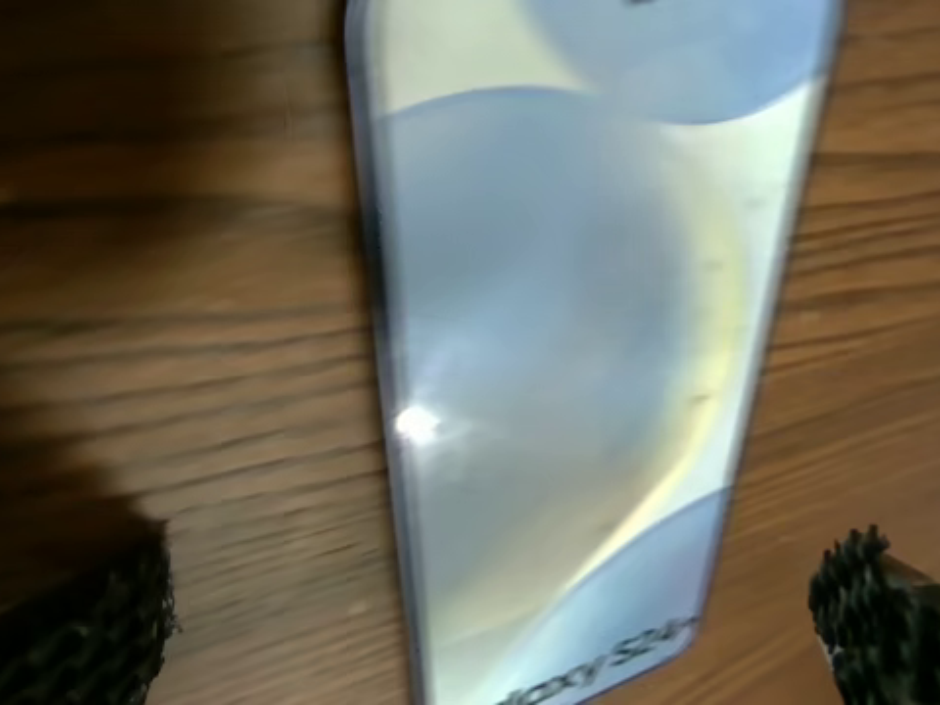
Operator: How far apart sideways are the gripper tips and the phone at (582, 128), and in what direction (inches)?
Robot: 0.6 to the right
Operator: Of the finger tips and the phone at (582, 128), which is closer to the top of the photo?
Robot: the phone at (582, 128)
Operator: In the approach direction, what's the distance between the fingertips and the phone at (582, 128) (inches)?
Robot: 0.8
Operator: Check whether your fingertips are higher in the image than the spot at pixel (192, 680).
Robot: yes
